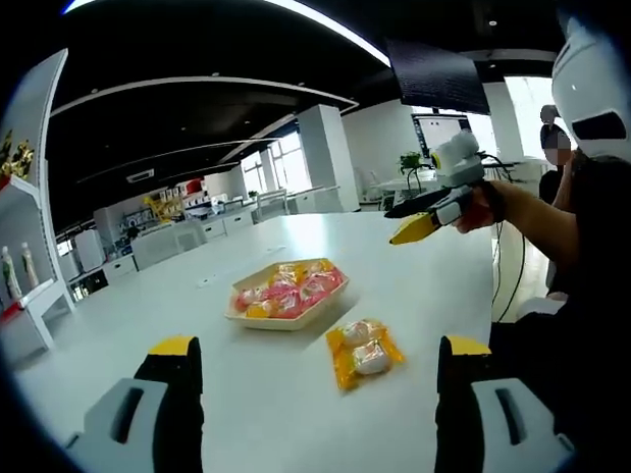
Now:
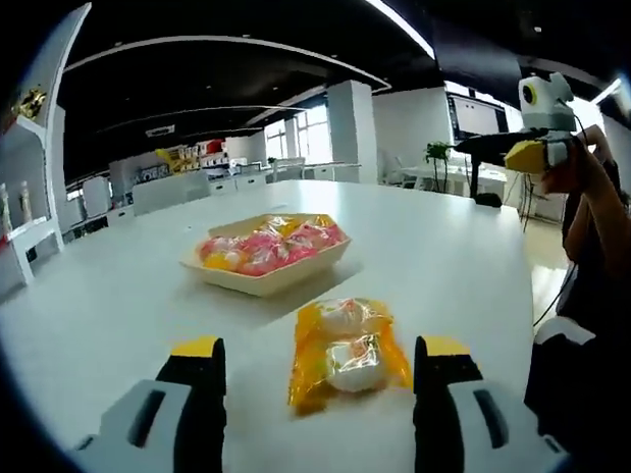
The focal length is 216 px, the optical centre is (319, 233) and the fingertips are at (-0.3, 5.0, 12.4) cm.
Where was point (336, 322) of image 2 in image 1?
[353, 337]
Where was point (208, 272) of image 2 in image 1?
[251, 321]
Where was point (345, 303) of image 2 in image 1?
[355, 324]
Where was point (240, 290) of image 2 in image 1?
[279, 329]
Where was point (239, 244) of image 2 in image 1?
[263, 293]
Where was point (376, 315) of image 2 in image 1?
[376, 328]
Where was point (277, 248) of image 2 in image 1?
[299, 294]
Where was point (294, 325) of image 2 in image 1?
[326, 344]
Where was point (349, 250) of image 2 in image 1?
[349, 286]
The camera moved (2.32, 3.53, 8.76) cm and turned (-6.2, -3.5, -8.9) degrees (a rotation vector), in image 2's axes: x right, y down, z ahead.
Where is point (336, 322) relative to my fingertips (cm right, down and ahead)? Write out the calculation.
Same point in image 1: (353, 337)
Lens distortion: too large to triangulate
Depth: about 13.3 cm
Right of the camera: about 1.1 cm
Down from the camera: about 5.9 cm
Offset = (right, down, depth) - fingertips = (1.1, 5.9, 13.3) - (-0.3, 5.0, 12.4) = (1.4, 0.9, 0.9) cm
Between the fingers? maybe
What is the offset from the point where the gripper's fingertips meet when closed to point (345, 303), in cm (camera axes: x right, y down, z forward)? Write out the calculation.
Same point in image 1: (355, 324)
Lens distortion: too large to triangulate
Depth: about 14.4 cm
Right of the camera = (x - centre x) * depth / focal length = (345 - 319) * 14.4 / 216 = 1.7 cm
Down from the camera = (y - centre y) * depth / focal length = (303 - 233) * 14.4 / 216 = 4.7 cm
Offset = (right, down, depth) - fingertips = (1.7, 4.7, 14.4) - (-0.3, 5.0, 12.4) = (2.0, -0.3, 2.0) cm
Between the fingers? no
